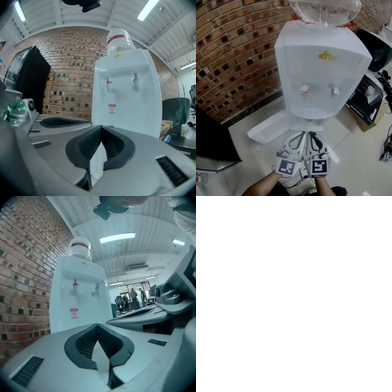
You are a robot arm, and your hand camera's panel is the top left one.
> I'm wondering how far the surface at [103, 54] is from the surface at [151, 82].
It comes to 89.1 centimetres.
> I'm wondering how far the surface at [72, 95] is from the surface at [86, 107].
It comes to 21.4 centimetres.
> I'm wondering how far the surface at [133, 72] is from the surface at [68, 113].
It comes to 69.6 centimetres.
> What is the distance between the camera and the surface at [86, 107]?
The camera is 66.1 centimetres from the surface at [86, 107].
> Which is farther away in this picture, the surface at [103, 54] or the surface at [72, 95]?
The surface at [103, 54] is deeper.
> Which lies at a shorter distance from the camera: the surface at [130, 92] or the surface at [68, 113]?
The nearer one is the surface at [130, 92].
> From the camera, how far is the surface at [133, 72]?
It's about 21.1 centimetres away.
> Where along the depth axis is the surface at [151, 82], counting from the camera?
About 16.7 centimetres from the camera.
